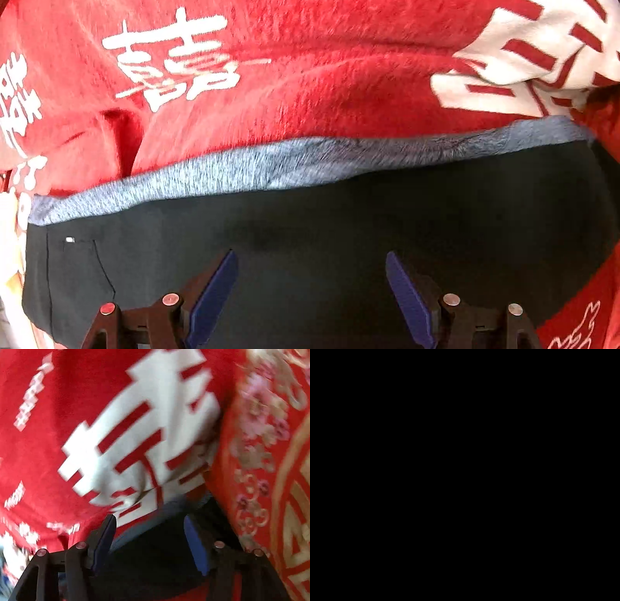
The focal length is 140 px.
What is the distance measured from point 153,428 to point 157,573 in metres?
0.26

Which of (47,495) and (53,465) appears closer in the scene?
(53,465)

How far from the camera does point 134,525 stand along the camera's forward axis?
31.0cm

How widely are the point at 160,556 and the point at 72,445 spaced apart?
0.843ft

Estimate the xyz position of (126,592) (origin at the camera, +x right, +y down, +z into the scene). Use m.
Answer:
(-0.061, 0.262, 0.232)

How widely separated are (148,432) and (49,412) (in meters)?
0.16

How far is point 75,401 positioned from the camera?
0.517ft

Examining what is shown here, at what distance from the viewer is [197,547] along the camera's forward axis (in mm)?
82

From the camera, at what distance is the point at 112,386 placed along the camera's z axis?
0.493 feet

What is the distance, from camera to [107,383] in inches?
5.81

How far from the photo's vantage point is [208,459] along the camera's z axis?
0.27 meters

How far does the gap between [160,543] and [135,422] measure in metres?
0.22

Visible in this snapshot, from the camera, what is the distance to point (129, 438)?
20.0 cm

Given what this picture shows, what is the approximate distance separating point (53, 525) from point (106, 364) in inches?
22.44

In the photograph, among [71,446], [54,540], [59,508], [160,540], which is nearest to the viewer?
[71,446]

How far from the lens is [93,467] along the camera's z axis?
23.2 centimetres

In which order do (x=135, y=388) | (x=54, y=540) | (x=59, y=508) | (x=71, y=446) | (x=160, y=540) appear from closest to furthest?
1. (x=135, y=388)
2. (x=71, y=446)
3. (x=160, y=540)
4. (x=59, y=508)
5. (x=54, y=540)

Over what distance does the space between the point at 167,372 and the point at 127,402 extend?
0.07 m

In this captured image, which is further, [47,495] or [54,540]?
[54,540]

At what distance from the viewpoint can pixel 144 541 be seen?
10.81 inches

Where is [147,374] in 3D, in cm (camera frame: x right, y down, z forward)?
(-0.8, -12.4, 14.2)

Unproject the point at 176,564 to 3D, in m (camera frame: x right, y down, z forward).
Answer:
(0.041, 0.162, 0.219)

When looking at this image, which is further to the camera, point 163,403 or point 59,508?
point 59,508
